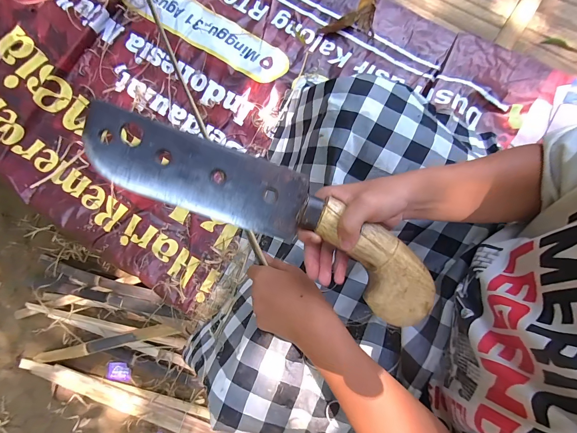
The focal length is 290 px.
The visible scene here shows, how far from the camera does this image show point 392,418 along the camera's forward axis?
0.899 feet

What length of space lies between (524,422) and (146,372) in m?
1.109

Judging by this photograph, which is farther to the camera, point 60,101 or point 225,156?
point 60,101

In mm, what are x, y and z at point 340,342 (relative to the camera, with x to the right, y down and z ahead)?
(56, 135, 312)

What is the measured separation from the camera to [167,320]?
0.863 m

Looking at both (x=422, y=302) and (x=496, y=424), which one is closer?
(x=496, y=424)

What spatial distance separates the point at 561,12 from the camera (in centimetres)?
65.1

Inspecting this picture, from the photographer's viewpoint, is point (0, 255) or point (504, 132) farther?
point (0, 255)

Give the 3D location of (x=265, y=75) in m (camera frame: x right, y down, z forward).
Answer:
(-0.053, -0.319, 0.664)

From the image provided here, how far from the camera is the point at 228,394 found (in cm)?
39.0

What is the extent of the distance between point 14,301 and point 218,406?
1139mm

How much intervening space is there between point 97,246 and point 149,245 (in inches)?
5.28

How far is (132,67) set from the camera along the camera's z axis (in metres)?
0.706

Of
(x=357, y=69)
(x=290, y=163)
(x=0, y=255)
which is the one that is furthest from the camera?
(x=0, y=255)

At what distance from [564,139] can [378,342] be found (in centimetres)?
32.0

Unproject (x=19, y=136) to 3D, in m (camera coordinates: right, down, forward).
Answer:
(-0.622, -0.186, 0.677)

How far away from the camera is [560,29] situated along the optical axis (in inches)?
25.40

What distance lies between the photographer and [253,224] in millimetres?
289

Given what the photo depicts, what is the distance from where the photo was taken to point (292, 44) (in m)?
0.690

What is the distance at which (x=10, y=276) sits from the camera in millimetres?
1091

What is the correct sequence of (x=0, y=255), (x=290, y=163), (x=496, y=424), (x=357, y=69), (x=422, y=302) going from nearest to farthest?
1. (x=496, y=424)
2. (x=422, y=302)
3. (x=290, y=163)
4. (x=357, y=69)
5. (x=0, y=255)

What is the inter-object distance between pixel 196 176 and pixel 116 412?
1138mm

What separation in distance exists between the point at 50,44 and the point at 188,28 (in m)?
0.338
